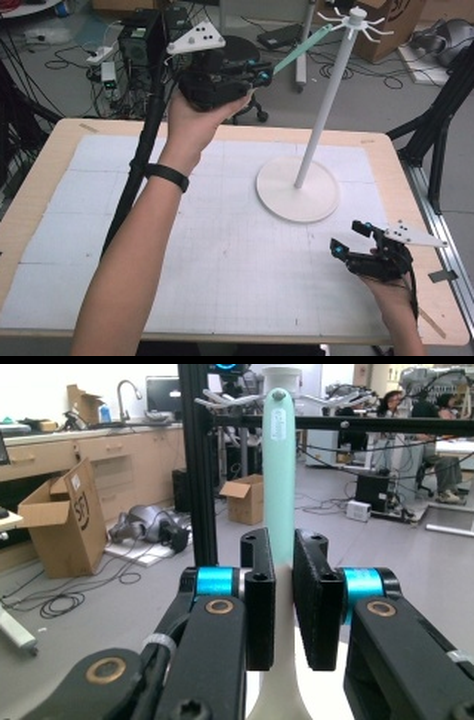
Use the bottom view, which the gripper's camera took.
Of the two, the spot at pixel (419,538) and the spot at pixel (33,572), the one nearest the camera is the spot at pixel (33,572).
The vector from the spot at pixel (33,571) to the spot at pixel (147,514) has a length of 0.8 meters.
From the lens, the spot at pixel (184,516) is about 2.9 meters away.
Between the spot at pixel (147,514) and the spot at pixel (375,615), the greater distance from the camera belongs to the spot at pixel (147,514).
